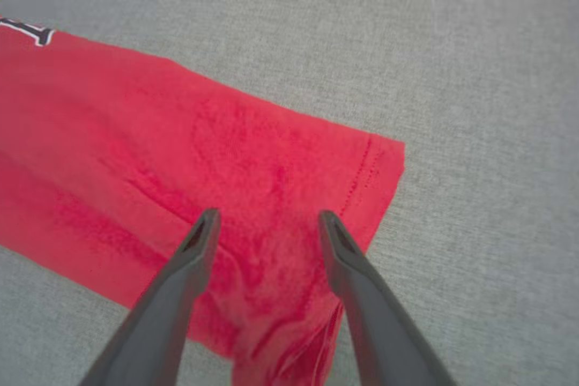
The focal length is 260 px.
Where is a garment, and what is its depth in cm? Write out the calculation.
Location: (96, 143)
Endpoints: (88, 287), (169, 60)
Size in pixels = sqrt((169 - 88)^2 + (287 - 60)^2) = 241 px
True size ≈ 13.5 cm
Distance from the camera = focal length * true size / size in pixels = 260 * 13.5 / 241 = 14.6 cm
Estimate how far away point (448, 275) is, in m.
0.12
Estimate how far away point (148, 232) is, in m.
0.14
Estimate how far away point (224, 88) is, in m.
0.15
